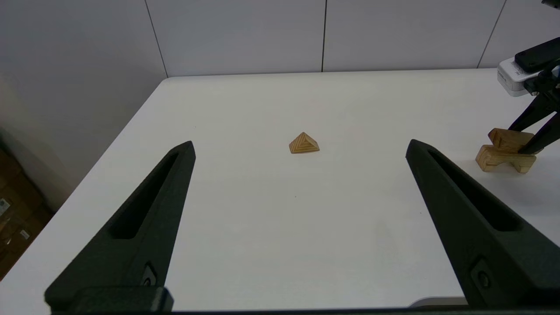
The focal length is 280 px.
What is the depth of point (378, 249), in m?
0.323
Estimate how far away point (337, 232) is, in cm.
34.2
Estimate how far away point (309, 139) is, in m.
0.464
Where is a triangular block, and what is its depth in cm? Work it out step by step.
Position in the image: (304, 144)
Edge pixels: (289, 144), (315, 141)
Size in the image = √((315 − 289)² + (144 − 141)²) = 26 px
True size ≈ 4.3 cm
Depth = focal length × true size ÷ size in the image = 280 × 4.3 ÷ 26 = 46.3 cm
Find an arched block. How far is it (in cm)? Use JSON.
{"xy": [503, 160], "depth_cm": 40.1}
